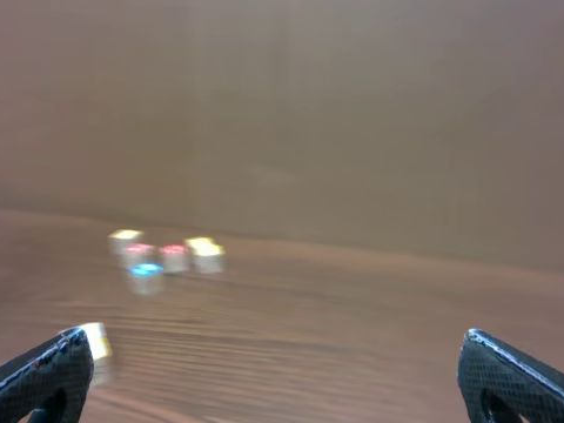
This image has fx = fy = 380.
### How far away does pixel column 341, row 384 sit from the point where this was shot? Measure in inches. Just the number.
14.1

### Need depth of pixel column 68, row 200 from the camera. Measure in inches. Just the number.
30.6

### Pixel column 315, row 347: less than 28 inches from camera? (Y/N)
Y

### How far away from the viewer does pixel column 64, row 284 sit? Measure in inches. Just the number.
20.4

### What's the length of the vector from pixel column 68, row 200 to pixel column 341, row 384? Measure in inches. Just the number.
26.6

